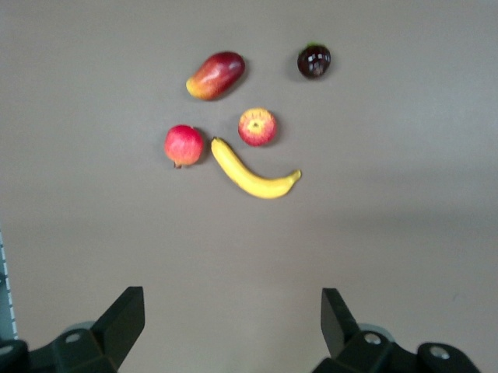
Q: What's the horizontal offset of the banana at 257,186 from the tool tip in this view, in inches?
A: 0.8 inches right
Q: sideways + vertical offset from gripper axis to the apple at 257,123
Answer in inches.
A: 0.8 inches right / 5.9 inches up
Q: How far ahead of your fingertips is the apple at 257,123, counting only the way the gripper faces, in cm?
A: approx. 40.8 centimeters
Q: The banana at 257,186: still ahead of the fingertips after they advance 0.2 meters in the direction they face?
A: yes
